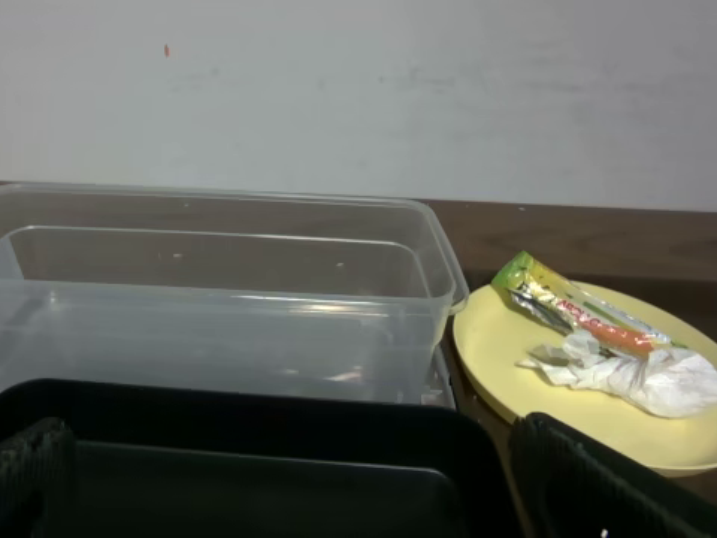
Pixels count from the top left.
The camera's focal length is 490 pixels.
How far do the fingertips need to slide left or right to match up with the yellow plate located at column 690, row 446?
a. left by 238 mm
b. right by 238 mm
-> b.
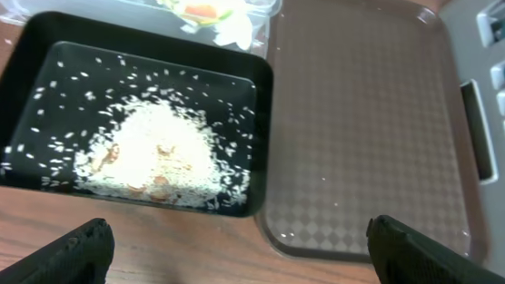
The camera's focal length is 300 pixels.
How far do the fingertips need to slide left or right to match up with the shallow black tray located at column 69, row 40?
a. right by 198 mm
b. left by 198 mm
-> b.
